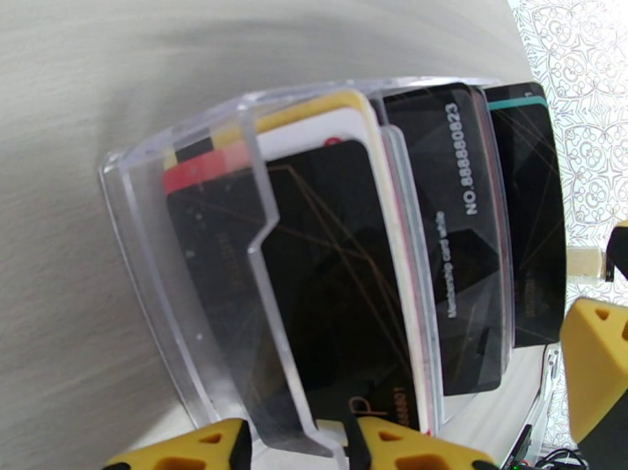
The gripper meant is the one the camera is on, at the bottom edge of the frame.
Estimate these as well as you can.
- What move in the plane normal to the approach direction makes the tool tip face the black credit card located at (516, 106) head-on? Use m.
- right: 0.072 m; up: 0.086 m
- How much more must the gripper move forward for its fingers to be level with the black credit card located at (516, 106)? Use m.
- 0.047 m
